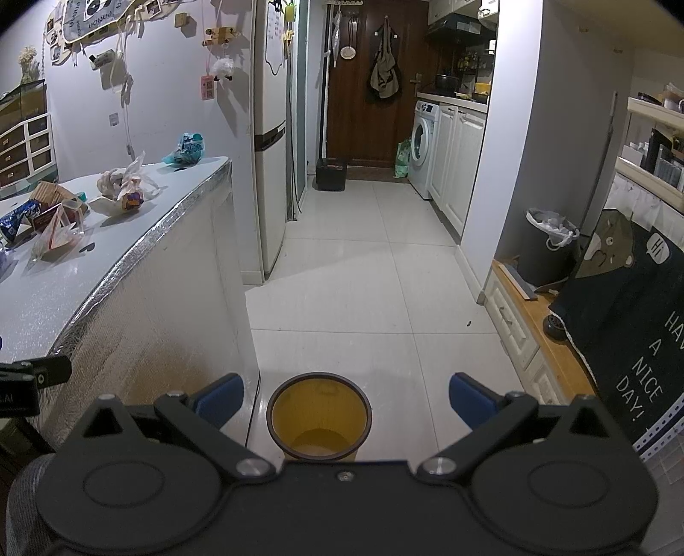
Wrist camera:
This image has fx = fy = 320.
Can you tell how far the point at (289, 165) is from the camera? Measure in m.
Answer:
~1.82 m
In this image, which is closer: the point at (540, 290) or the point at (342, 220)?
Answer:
the point at (540, 290)
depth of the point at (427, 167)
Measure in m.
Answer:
~2.42 m
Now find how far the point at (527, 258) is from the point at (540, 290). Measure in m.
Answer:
~0.14 m
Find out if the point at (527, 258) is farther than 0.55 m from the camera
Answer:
yes
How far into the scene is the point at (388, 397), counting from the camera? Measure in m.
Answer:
~1.07 m
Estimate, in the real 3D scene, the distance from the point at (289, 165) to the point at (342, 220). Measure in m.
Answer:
~0.55 m
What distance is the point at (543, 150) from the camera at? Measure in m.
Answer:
~1.03 m
